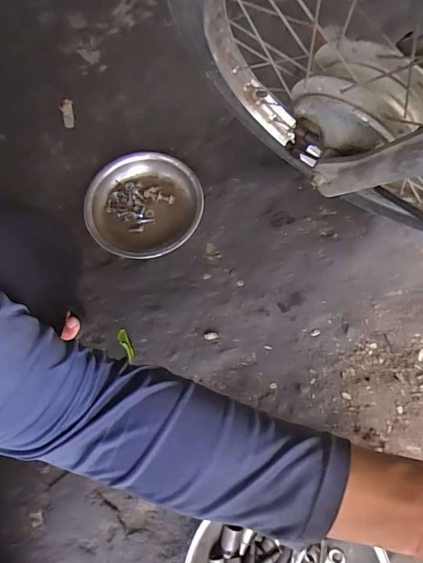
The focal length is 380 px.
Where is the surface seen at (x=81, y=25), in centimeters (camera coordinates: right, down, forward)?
(-28.6, -56.6, 84.3)

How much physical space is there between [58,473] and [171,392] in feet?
1.435

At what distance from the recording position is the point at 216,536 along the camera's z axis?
54.4cm

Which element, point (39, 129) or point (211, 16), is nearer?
point (211, 16)

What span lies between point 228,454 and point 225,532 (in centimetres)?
36.7

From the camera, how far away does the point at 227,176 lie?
0.762m

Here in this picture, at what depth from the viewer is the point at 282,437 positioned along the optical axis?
0.269m

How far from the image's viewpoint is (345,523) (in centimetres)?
24.9

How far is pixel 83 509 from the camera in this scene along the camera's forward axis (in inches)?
22.92

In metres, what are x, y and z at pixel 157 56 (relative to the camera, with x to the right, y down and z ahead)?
(-0.116, -0.484, 0.824)

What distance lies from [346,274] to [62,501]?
596mm

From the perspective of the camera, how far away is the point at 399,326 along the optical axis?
2.154ft

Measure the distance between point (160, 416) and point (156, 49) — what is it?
2.681 feet

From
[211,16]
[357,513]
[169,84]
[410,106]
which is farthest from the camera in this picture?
[169,84]

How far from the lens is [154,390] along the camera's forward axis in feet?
0.912

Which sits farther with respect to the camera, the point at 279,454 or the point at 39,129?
the point at 39,129

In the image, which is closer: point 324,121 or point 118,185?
point 324,121

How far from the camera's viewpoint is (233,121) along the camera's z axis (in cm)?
74.6

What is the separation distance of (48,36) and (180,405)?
0.918 m

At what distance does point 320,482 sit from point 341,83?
36.5 cm

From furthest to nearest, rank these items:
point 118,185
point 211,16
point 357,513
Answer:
point 118,185
point 211,16
point 357,513

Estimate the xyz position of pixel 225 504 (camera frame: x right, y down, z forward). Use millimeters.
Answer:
(9, 149, 255)

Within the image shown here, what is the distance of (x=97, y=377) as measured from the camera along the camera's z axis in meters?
0.276
